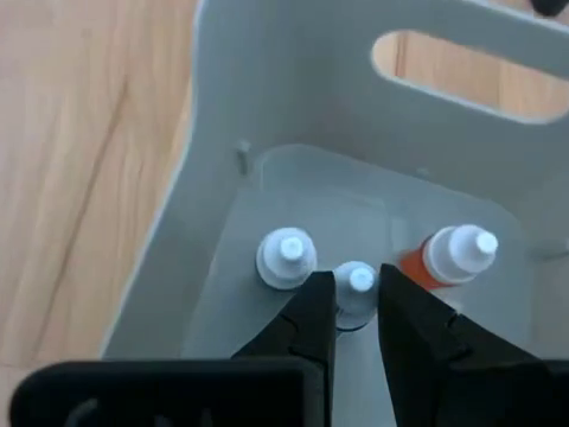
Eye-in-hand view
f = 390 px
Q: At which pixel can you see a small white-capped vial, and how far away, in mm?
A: 353,281, 99mm
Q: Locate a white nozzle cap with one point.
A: 453,252
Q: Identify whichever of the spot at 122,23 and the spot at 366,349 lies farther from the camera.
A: In terms of distance to the camera, between the spot at 122,23 and the spot at 366,349 the larger belongs to the spot at 122,23.
